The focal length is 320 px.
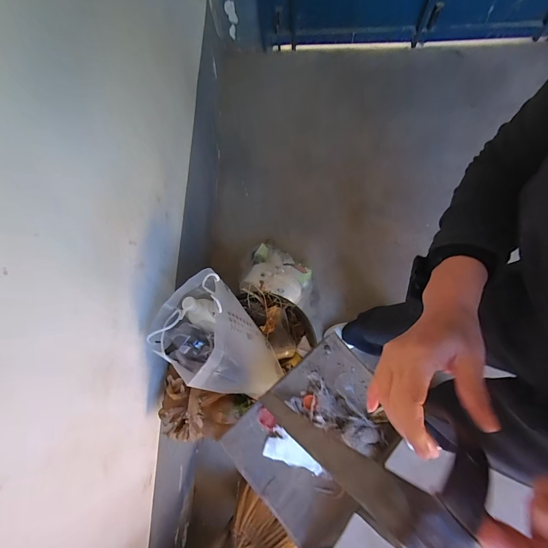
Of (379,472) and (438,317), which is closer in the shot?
(379,472)

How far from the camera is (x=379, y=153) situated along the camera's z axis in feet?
5.228

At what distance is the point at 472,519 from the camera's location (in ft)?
0.544

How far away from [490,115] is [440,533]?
6.668ft

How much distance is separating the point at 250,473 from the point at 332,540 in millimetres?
178

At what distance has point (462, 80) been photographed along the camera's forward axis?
158.9 centimetres

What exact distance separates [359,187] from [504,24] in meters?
1.025

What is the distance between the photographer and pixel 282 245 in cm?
135.0

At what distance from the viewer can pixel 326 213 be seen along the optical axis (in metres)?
1.607

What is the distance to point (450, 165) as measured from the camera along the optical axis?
5.467 ft

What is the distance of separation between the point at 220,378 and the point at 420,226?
107.3 centimetres

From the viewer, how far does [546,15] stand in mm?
1547

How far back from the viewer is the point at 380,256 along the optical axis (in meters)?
1.334

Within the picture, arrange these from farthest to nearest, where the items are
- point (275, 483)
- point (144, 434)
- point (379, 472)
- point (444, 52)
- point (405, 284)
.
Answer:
point (444, 52), point (405, 284), point (144, 434), point (275, 483), point (379, 472)

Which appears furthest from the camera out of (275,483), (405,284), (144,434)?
(405,284)

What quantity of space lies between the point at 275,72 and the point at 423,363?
179.8 centimetres

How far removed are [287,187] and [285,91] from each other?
2.048 ft

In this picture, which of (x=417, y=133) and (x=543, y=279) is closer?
(x=543, y=279)

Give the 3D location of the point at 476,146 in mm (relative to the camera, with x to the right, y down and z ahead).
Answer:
(1021, -644, 1630)

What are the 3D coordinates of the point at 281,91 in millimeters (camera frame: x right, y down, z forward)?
(39, -986, 1741)

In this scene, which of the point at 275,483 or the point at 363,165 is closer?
the point at 275,483

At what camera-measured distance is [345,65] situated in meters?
1.520

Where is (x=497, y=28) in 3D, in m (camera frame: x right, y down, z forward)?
(1.073, -1.178, 1.550)
